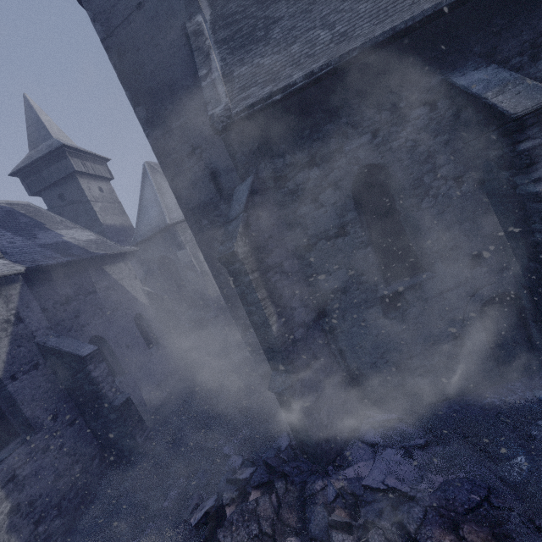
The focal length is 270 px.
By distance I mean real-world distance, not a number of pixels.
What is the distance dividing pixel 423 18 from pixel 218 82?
3.83 metres

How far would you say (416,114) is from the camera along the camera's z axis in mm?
5121

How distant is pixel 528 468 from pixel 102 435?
10.7 metres

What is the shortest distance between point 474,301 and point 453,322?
59 centimetres

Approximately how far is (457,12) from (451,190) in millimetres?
3036

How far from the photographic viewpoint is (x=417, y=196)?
17.6 ft

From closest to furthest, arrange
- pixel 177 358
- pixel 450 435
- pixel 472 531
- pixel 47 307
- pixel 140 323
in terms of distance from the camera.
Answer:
pixel 472 531, pixel 450 435, pixel 47 307, pixel 140 323, pixel 177 358

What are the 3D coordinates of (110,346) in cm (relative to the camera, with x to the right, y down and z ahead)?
(-668, 316, 1128)

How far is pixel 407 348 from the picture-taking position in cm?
593

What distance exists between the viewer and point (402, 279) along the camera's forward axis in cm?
601

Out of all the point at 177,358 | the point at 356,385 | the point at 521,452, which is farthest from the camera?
the point at 177,358

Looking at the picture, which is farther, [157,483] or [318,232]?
[157,483]

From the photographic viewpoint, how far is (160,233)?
48.3 feet

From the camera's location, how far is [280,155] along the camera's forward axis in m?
5.51

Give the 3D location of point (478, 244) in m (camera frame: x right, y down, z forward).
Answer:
(4.14, -0.53, 5.40)

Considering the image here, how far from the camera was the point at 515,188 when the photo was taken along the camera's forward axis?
14.6 feet

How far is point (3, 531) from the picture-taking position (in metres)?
6.13

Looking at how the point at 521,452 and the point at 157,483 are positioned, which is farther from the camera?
the point at 157,483

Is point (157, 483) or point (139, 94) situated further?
point (139, 94)

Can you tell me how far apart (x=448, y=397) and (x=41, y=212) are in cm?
1863

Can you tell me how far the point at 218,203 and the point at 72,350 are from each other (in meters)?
6.38

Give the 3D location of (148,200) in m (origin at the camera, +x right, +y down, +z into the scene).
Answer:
(-7.16, -4.14, 15.86)

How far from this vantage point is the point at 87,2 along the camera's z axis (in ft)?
25.4
